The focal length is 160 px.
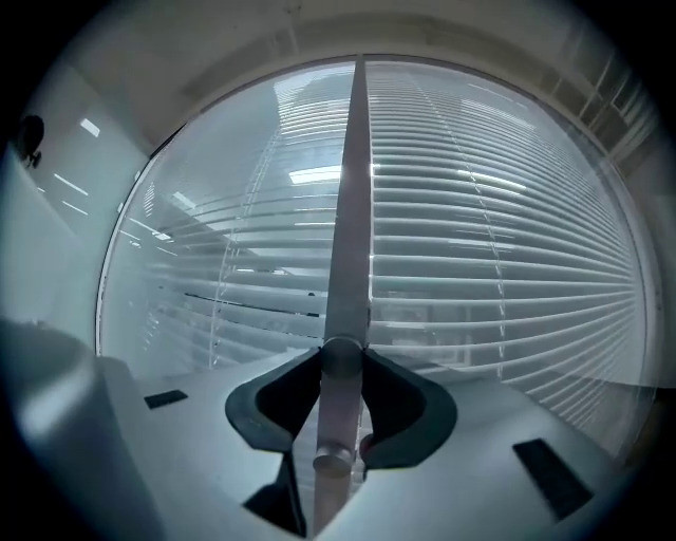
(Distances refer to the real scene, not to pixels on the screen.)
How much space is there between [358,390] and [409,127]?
340mm

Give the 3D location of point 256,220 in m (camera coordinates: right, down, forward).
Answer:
(-0.111, -0.064, 0.195)

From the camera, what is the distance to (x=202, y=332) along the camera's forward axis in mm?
163

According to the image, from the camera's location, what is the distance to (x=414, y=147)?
17.8 cm

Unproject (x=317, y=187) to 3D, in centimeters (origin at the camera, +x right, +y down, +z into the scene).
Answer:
(-2.8, -10.3, 19.1)

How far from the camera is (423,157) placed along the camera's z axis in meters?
0.17

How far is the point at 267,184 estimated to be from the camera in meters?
0.21

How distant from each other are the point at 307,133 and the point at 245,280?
269mm

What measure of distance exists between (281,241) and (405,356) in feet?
0.56

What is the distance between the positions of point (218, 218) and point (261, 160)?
0.12m

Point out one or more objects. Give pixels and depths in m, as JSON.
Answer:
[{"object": "small round knob", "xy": [339, 355], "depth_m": 0.102}]

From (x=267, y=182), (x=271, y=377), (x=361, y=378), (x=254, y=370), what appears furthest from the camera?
(x=267, y=182)

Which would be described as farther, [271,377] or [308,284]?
[308,284]

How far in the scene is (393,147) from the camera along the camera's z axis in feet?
0.59

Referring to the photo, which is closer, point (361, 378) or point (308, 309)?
point (361, 378)

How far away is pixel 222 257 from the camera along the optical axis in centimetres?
18.9

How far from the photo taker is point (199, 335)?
16.2 cm

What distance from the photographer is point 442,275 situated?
13.1cm
